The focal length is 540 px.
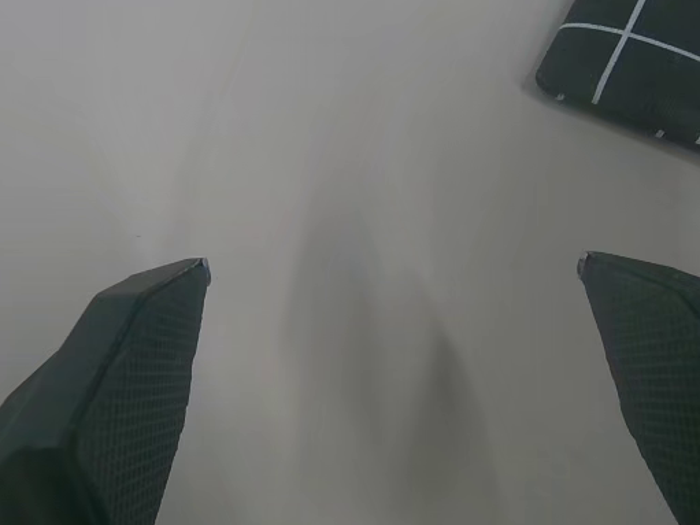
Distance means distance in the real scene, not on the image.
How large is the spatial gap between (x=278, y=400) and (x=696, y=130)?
15.2 centimetres

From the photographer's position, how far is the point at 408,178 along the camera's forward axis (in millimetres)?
161

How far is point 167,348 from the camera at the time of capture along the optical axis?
7.9 centimetres

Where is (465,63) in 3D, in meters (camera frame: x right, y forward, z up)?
(0.040, 0.187, 0.070)

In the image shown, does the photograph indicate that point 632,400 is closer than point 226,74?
Yes

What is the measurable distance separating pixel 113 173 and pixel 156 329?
98 millimetres

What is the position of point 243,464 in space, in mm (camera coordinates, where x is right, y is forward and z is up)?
(-24, 119, -45)

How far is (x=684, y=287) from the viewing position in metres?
0.07

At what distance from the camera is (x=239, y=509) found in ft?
0.37

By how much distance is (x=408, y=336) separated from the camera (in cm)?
13.7

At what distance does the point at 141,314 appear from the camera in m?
0.07

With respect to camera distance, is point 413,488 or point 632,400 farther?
point 413,488

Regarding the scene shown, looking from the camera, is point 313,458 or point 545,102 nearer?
point 313,458

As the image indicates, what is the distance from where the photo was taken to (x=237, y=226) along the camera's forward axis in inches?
5.90

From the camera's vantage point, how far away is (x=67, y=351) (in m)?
0.06

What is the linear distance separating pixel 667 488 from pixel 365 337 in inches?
2.93

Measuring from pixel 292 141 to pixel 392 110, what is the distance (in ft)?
0.11

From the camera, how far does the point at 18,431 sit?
0.06 m

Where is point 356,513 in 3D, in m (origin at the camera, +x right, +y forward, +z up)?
(0.001, 0.116, -0.054)

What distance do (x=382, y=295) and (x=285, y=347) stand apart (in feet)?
0.09

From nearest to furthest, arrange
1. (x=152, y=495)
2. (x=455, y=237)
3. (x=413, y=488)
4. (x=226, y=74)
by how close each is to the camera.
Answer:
(x=152, y=495) < (x=413, y=488) < (x=455, y=237) < (x=226, y=74)

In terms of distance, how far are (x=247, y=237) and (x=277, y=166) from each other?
0.03 meters

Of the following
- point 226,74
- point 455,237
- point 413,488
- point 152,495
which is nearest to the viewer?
point 152,495
